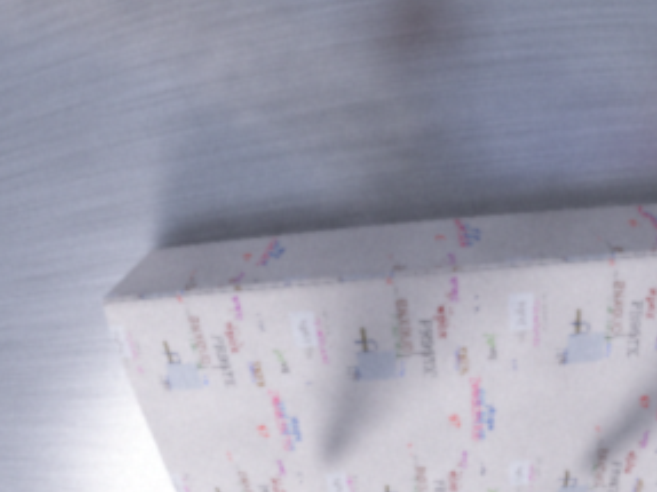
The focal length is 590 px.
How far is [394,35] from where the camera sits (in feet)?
0.461

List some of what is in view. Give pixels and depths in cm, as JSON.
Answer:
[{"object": "book", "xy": [520, 401], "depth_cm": 13.5}]

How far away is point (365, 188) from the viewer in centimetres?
15.6

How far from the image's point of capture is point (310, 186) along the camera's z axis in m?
0.158

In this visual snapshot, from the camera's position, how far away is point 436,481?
0.148 meters

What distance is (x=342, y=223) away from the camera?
161mm

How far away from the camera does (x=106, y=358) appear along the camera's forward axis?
0.190 m

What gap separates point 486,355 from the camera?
0.132 m

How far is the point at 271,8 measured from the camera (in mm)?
142
